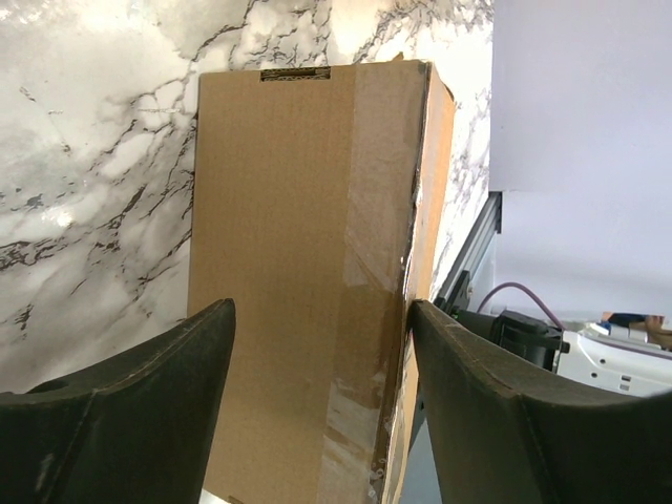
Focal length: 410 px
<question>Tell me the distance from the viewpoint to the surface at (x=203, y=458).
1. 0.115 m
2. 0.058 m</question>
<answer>1</answer>
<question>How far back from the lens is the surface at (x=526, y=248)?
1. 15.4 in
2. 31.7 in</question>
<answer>2</answer>
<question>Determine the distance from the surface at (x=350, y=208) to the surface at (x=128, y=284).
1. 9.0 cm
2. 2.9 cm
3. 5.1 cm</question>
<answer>1</answer>
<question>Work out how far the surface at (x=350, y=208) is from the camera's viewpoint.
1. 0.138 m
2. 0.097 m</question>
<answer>1</answer>
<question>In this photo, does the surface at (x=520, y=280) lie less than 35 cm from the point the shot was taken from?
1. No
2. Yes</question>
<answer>1</answer>
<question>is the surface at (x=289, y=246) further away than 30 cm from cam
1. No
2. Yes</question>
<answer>1</answer>
